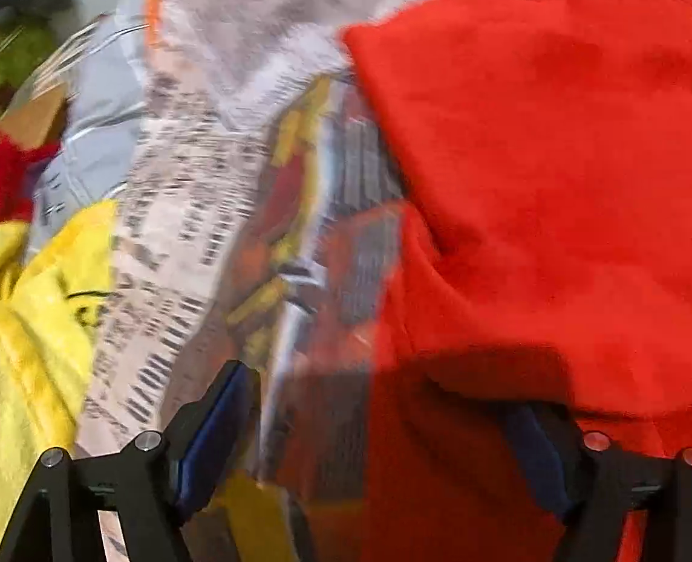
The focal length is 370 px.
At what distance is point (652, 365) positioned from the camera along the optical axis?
0.247 ft

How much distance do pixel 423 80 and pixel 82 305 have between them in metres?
0.199

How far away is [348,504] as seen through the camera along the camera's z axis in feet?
0.320

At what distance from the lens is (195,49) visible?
20.2cm

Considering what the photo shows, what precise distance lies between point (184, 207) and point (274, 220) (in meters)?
0.057

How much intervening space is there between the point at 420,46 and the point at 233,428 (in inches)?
6.98

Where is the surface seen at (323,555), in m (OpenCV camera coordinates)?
(-0.009, 0.083, 0.090)

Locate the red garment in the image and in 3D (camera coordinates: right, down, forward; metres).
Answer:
[583, 182], at (0.080, -0.033, 0.104)

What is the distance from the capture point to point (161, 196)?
184 mm

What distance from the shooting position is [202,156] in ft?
0.656

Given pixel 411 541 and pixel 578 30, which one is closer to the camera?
pixel 411 541

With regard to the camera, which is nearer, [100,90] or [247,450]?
[247,450]

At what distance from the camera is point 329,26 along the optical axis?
21.6 cm

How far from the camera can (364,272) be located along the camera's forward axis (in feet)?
0.442

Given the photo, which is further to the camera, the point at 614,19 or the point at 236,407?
the point at 614,19

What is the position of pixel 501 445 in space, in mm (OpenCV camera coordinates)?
(41, 45, 87)

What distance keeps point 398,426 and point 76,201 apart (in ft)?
0.726

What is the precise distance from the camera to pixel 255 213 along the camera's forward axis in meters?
0.175

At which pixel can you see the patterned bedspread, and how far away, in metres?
[176,253], 0.173 metres
